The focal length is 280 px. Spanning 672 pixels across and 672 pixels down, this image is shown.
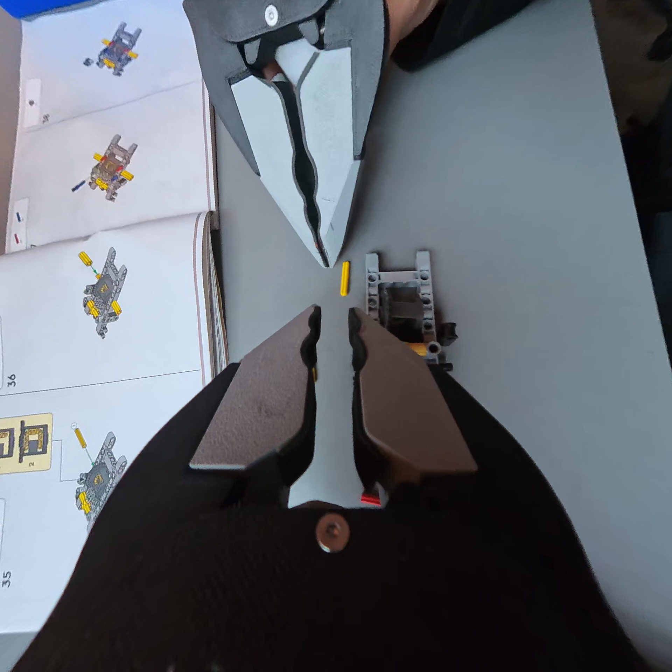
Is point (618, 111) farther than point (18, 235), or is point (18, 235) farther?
point (618, 111)

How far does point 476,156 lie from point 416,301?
4.63 inches

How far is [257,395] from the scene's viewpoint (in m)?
0.08

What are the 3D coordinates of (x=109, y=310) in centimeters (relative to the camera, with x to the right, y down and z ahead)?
(-16.6, -1.9, 20.7)

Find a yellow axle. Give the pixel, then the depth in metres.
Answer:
(344,278), 0.186 metres

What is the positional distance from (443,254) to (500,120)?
0.347 ft

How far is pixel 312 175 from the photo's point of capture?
0.17m

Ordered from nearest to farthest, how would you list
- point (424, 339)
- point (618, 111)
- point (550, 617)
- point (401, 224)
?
point (550, 617) < point (424, 339) < point (401, 224) < point (618, 111)

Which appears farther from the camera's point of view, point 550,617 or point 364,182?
point 364,182

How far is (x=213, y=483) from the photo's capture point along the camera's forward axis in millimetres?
61

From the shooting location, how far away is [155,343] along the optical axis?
19.6 cm

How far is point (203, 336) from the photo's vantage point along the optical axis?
18.6 cm

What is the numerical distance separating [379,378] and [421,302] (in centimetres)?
9.0

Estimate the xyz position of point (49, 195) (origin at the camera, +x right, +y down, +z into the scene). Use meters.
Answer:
(-0.246, -0.121, 0.243)

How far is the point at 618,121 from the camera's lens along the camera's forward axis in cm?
85.9

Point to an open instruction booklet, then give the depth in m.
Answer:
(109, 254), 0.212 m

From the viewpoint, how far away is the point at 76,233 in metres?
0.23

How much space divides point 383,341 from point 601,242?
16.8 cm

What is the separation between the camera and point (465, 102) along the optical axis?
0.20 meters

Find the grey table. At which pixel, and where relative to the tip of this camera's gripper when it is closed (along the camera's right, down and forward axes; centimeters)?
(491, 182), offset (10.4, -8.8, 3.7)
